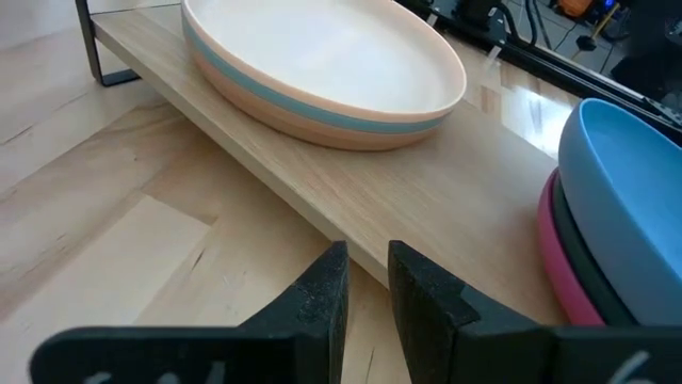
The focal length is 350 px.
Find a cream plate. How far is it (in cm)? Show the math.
Position in the image: (319, 53)
Edge pixels: (205, 75), (465, 75)
Apparent size = 465 - 205 = 260 px
Physical size ~ 16.7 cm
Depth = focal length * physical size / apparent size = 350 * 16.7 / 260 = 22.5 cm
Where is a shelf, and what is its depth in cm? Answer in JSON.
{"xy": [427, 203], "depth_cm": 19.9}
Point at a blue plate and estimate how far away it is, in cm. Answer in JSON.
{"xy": [629, 182], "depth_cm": 22.5}
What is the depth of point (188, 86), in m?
0.190
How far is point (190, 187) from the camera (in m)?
0.202
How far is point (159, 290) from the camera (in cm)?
16.1
